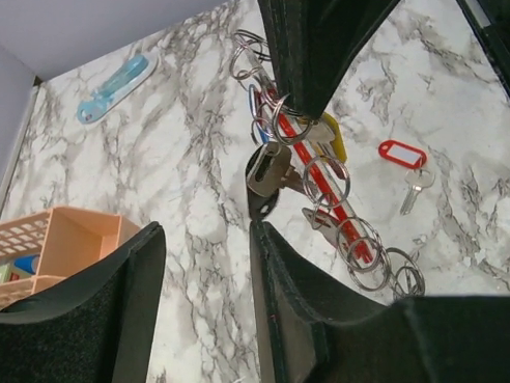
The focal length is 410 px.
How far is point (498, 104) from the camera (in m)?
0.389
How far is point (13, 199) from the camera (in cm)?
65.7
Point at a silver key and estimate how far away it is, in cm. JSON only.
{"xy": [420, 180], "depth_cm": 38.6}
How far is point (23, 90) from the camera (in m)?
0.812
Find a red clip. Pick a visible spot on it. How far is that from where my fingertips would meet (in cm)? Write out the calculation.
Where the fingertips would meet: pixel (206, 231), depth ~ 14.9 cm
Red clip: pixel (396, 152), depth ~ 40.8 cm
Ahead = object depth - fingertip depth = 40.8 - 14.9 = 25.9 cm
Right of the fingertips ~ 17.8 cm
Down from the fingertips ~ -4.7 cm
Distance = sqrt(ahead**2 + right**2 + down**2) = sqrt(25.9**2 + 17.8**2 + (-4.7)**2) = 31.8 cm
